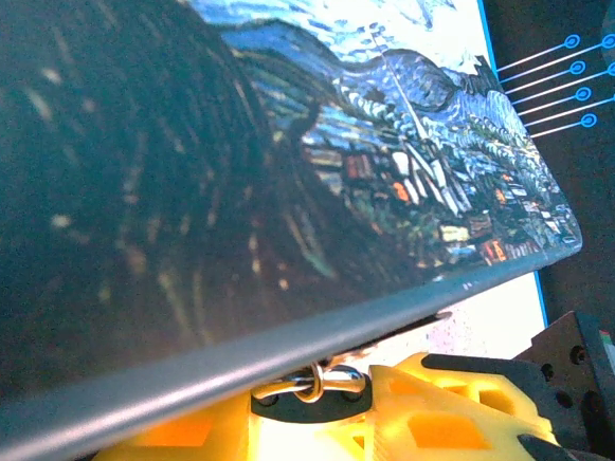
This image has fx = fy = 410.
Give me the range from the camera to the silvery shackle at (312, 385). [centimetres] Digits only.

8.5

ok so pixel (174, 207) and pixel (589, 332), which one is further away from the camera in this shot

pixel (589, 332)

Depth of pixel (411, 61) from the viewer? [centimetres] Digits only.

8.1

